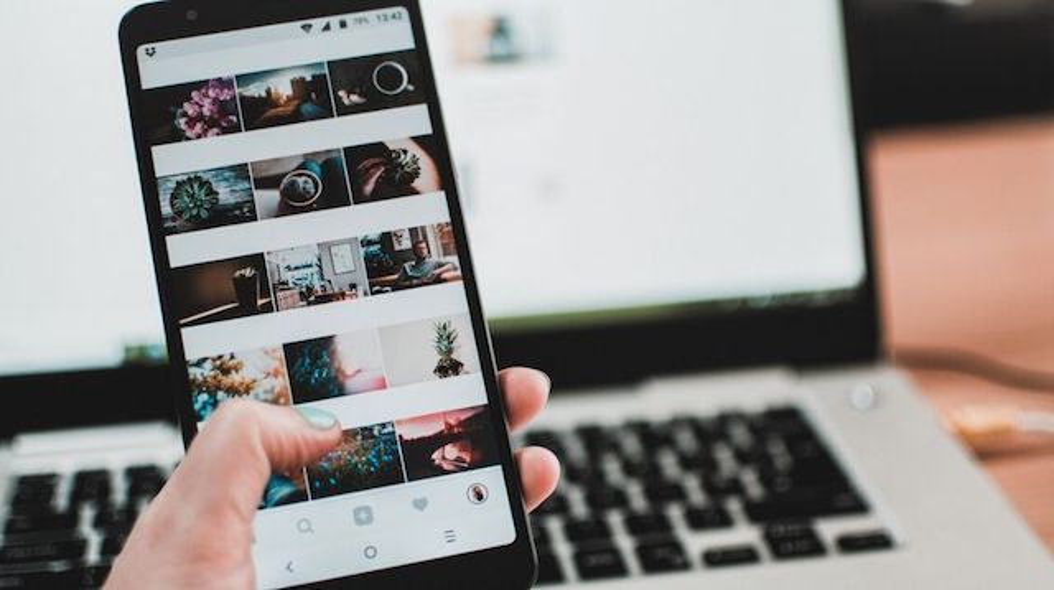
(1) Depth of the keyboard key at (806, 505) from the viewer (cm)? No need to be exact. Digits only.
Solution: 50
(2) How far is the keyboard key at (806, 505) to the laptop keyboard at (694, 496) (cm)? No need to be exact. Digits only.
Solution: 3
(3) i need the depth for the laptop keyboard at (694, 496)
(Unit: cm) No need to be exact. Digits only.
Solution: 51
